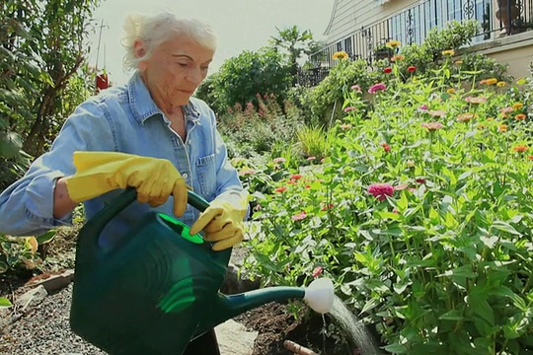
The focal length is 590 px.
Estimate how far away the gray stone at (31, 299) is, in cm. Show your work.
Edge pixels: (16, 306), (47, 290)
Actual span ≈ 20.1 cm
Apparent span = sqrt((47 - 16)^2 + (306 - 290)^2) = 35 px
Depth = focal length * actual span / apparent span = 590 * 20.1 / 35 = 338.8 cm
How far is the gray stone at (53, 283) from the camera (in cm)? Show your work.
Edge pixels: (38, 286), (70, 270)
Actual span ≈ 23.3 cm
Apparent span = sqrt((70 - 38)^2 + (286 - 270)^2) = 36 px
Depth = focal length * actual span / apparent span = 590 * 23.3 / 36 = 381.9 cm
